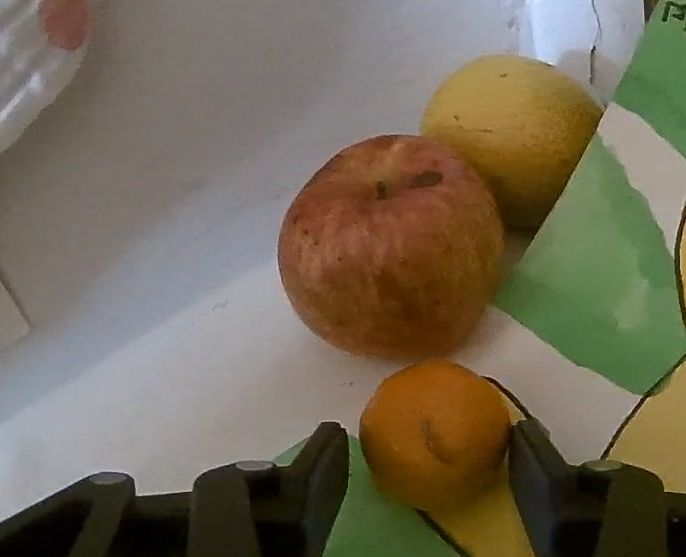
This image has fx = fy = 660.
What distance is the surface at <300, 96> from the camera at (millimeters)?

233

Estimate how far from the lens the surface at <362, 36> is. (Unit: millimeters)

230

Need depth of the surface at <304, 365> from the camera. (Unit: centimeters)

21.6

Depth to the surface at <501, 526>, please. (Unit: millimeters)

155

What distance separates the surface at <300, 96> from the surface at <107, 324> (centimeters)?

10.9

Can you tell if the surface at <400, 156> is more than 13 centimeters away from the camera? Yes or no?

yes

